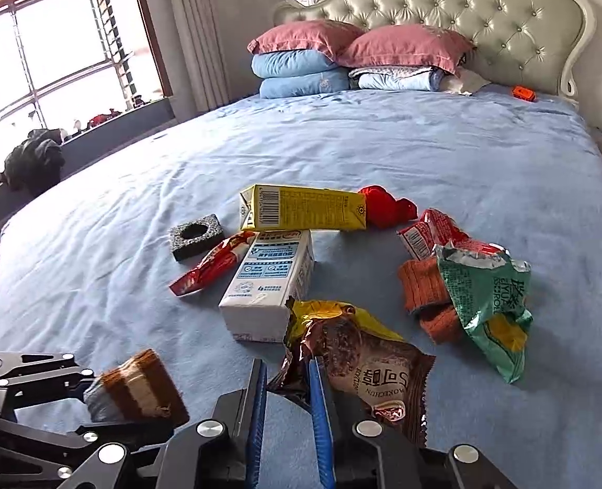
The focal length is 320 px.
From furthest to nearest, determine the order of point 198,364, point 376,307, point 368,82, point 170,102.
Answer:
point 170,102 > point 368,82 > point 376,307 > point 198,364

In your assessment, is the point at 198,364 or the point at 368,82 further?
the point at 368,82

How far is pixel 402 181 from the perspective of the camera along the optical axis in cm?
45.7

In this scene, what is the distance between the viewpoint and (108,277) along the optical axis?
381 mm

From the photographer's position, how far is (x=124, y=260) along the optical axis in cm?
41.2

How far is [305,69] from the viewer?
5.108ft

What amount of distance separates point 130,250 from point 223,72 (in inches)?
85.53

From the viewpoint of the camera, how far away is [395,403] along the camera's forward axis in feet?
0.375

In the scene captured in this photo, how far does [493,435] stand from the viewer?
144 millimetres

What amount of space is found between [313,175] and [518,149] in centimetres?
44.1

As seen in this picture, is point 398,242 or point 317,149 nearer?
point 398,242

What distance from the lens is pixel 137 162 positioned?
1007mm

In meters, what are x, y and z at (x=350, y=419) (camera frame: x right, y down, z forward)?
(0.015, 0.048, 0.079)

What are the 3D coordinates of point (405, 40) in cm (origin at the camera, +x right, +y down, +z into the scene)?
(48.9, -96.3, 122.0)

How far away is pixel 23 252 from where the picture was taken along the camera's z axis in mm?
580

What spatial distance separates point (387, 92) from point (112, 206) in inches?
47.79

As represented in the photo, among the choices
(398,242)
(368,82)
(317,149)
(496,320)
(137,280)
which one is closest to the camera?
(496,320)

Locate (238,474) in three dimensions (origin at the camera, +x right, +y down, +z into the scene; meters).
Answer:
(-0.014, 0.052, 0.059)

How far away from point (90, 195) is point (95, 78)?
7.288 ft

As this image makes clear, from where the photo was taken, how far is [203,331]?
10.35 inches

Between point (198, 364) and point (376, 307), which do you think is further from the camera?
point (376, 307)

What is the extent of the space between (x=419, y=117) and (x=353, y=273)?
26.80 inches

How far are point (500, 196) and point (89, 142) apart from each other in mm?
2140
